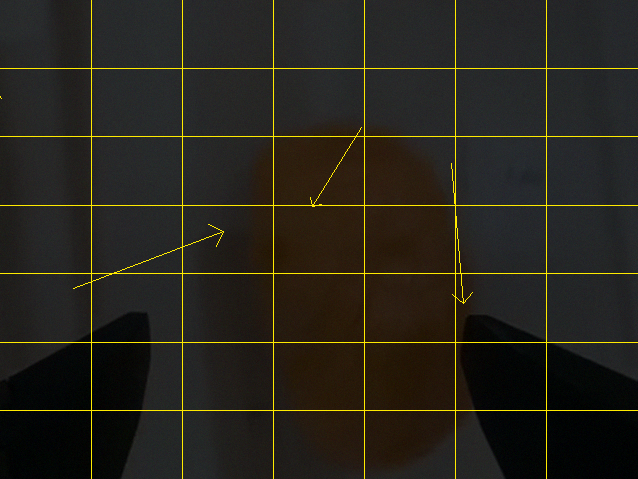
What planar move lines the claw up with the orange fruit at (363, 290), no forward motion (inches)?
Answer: 0.6 inches right; 0.0 inches up.
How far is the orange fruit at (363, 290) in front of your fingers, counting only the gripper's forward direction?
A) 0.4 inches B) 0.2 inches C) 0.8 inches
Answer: C) 0.8 inches
